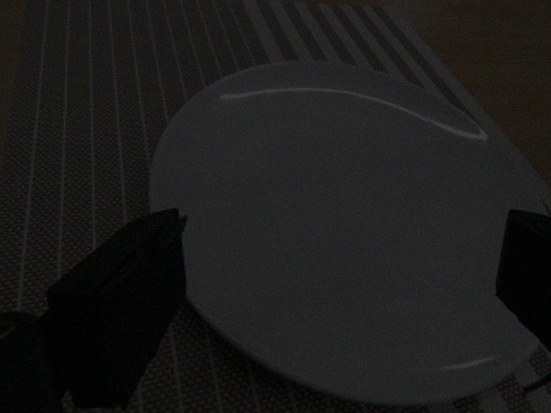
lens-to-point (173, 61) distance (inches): 9.8
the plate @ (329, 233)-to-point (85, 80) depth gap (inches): 1.8
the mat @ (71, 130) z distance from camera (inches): 7.9
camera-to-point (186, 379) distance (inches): 5.4
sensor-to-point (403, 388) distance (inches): 5.0
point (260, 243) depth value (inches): 6.8
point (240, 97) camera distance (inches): 8.4
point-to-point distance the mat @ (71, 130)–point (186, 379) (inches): 5.6
